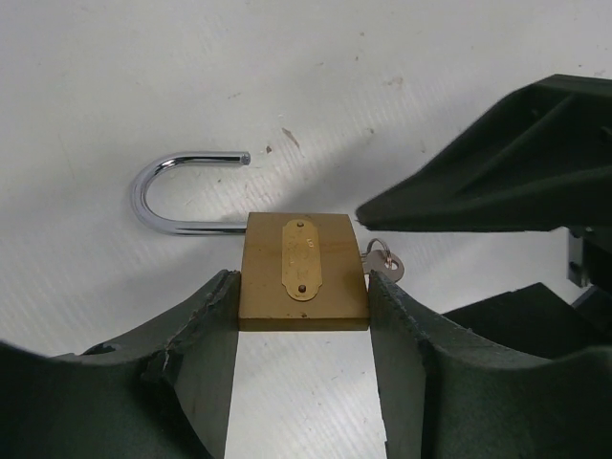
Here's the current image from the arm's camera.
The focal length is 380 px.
Prompt: Compared with the spot at pixel (276, 226), is the spot at pixel (357, 389) closer to the camera? Reply YES or NO.
Response: NO

Prompt: Compute the depth of the spot at pixel (122, 246) in camera coordinates. Give it in centimetres. Round it.
Response: 20 cm

Prompt: Which object lies further away from the lens, the spot at pixel (518, 171) or the spot at pixel (307, 51)?
Response: the spot at pixel (307, 51)

Prompt: Say how far the spot at pixel (266, 162) is from the spot at pixel (518, 171). Give it in centimetres. Round it.
Response: 14 cm

